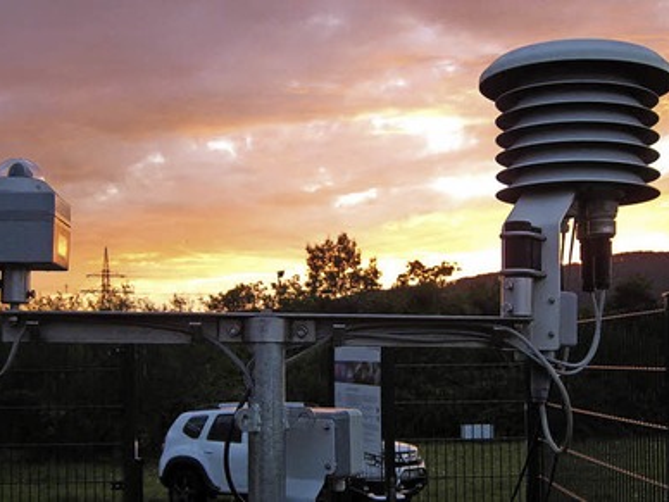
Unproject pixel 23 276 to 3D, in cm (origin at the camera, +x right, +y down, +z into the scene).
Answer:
(-115, 10, 409)

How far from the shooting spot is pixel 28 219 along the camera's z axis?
3.98 m

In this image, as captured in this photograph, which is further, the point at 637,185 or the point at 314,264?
the point at 314,264

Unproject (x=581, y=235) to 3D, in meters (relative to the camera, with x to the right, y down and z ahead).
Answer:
(1.06, -0.07, 4.65)

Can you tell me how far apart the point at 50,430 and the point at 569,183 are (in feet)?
25.6

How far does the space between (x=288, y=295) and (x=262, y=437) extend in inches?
1708

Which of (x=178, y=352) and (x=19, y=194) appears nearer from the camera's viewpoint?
(x=19, y=194)

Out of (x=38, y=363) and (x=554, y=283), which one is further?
(x=38, y=363)

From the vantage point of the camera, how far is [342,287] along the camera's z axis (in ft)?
206

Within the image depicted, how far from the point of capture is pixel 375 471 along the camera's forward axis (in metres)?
11.3

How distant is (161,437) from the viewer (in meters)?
14.9

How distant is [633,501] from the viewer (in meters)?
6.32

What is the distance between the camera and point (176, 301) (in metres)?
25.9

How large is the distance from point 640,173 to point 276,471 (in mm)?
1916

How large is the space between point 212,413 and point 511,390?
430cm

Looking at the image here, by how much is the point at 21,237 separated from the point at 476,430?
7901 millimetres

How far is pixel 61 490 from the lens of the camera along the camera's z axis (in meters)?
10.4

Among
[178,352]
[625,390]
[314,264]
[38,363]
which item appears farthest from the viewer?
[314,264]

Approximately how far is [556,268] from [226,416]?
10211 mm

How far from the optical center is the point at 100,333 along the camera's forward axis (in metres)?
4.05

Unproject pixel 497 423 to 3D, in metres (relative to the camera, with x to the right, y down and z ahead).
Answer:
(1.81, 1.92, 12.12)

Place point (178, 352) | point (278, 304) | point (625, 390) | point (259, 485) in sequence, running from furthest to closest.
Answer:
point (278, 304), point (178, 352), point (625, 390), point (259, 485)

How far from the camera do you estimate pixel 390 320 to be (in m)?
4.10
